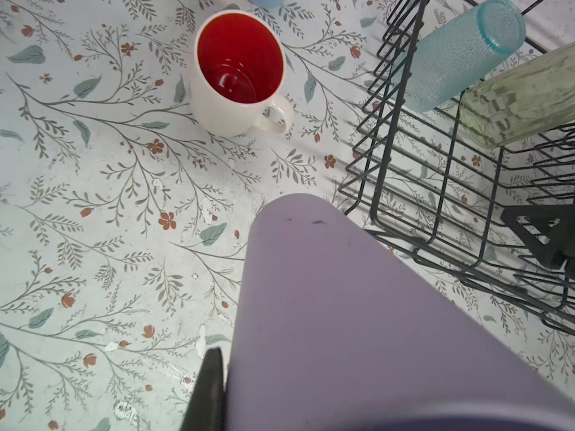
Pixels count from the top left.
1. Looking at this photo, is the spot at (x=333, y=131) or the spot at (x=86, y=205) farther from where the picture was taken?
The spot at (x=333, y=131)
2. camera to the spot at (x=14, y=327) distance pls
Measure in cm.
20.9 cm
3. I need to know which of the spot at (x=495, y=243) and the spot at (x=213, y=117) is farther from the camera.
The spot at (x=495, y=243)
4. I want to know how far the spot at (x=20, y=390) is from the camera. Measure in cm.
20.9 cm
